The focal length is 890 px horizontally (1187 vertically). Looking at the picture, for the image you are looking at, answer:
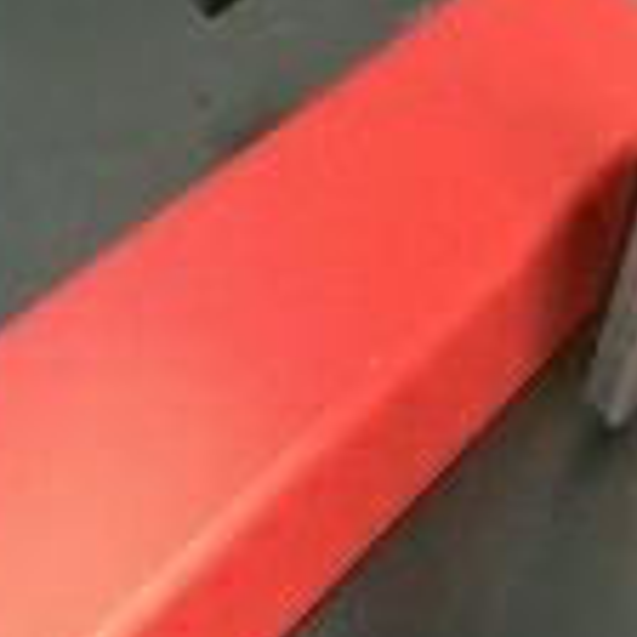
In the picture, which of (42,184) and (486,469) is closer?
(486,469)

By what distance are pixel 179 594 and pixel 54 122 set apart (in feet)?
0.34

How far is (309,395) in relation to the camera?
108mm

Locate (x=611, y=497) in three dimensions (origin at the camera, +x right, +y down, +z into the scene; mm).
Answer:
(43, 20, 128)

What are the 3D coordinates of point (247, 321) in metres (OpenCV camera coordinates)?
(-0.009, 0.000, 0.115)

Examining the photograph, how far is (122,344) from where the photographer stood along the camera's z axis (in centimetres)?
11.4

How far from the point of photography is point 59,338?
0.377ft

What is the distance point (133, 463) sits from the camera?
0.10 m

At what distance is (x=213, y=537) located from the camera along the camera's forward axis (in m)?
0.10

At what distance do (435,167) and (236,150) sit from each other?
0.183 ft

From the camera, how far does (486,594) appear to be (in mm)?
121

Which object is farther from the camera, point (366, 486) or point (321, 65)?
point (321, 65)

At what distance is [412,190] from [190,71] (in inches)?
3.01

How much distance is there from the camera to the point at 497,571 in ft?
0.40

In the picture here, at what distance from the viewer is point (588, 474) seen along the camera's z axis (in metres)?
0.13

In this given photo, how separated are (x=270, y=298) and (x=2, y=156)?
83 mm

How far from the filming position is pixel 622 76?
135mm

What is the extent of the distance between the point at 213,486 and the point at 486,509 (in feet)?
0.15

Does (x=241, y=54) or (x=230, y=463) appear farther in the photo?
(x=241, y=54)

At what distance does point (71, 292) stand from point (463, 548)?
0.196 ft

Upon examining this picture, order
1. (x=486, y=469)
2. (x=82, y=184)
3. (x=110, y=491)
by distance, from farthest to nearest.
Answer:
(x=82, y=184) → (x=486, y=469) → (x=110, y=491)

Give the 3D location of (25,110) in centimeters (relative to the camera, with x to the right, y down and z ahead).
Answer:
(-5.9, -3.1, 18.2)

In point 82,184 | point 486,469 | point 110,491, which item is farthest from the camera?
point 82,184
